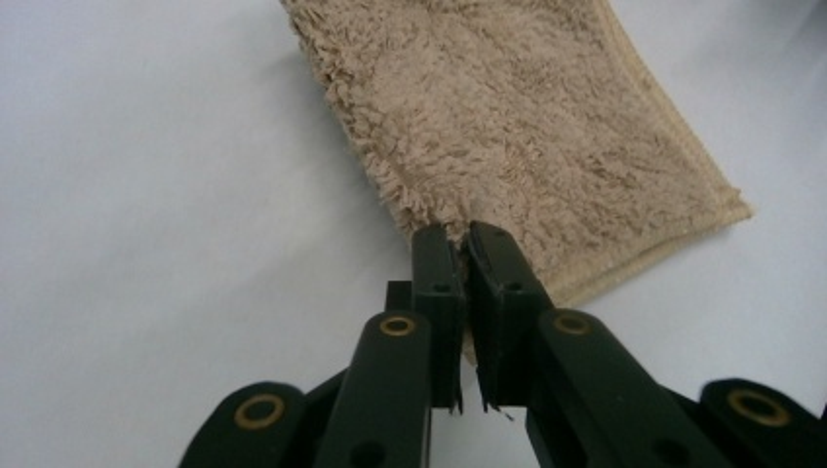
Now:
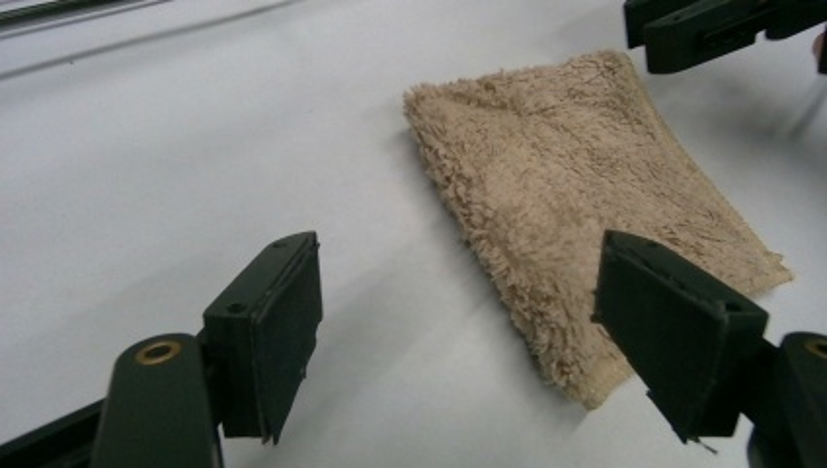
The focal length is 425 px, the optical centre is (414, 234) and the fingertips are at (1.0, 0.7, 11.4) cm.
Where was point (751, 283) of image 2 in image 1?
[690, 222]
